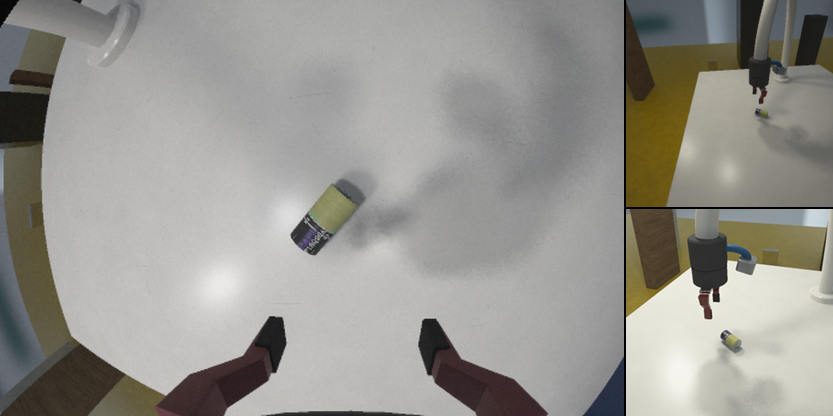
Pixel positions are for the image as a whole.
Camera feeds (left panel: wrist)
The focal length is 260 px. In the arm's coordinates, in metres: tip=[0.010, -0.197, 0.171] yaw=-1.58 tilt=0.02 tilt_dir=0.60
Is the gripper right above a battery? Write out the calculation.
Battery: pixel (324, 219)
Going straight down, the gripper lands at: (355, 256)
Error right in the picture ≈ -0.022 m
Error up in the picture ≈ 0.037 m
Picture right, in the arm's axes = (cos(yaw), sin(yaw)) = (cos(-1.58), sin(-1.58)) = (-0.009, -1.000)
Picture up, in the arm's axes = (-sin(yaw), cos(yaw)) = (1.000, -0.009)
Move = error right * picture right + error up * picture up = -0.022 * (-0.009, -1.000) + 0.037 * (1.000, -0.009) = (0.037, 0.022) m
Goal = tip + move = (0.010, -0.197) + (0.037, 0.022) = (0.047, -0.175) m
Length of the move = sqrt(0.037^2 + 0.022^2) = 0.043 m
Lined up (within 0.02 m)? 0.043 >= 0.02, so no
